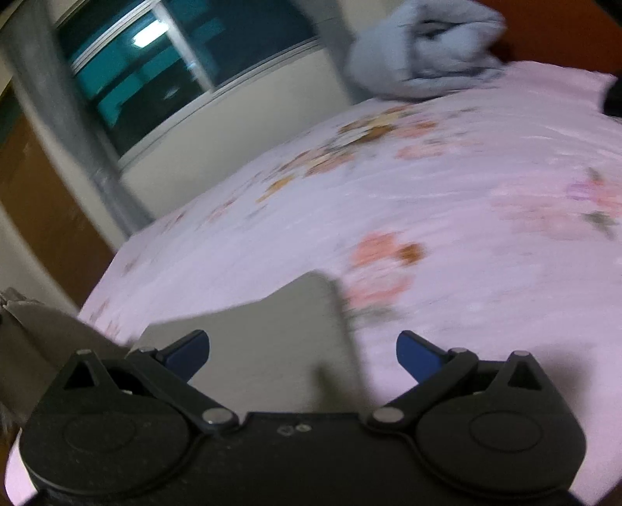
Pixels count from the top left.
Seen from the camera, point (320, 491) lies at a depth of 0.04 meters.
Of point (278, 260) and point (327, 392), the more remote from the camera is point (278, 260).
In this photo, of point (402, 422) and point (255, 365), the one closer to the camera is point (402, 422).
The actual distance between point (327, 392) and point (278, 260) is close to 0.24 meters.
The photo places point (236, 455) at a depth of 0.04 meters.
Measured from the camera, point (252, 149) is 1.67 meters away.
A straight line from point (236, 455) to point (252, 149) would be 1.82 meters long.
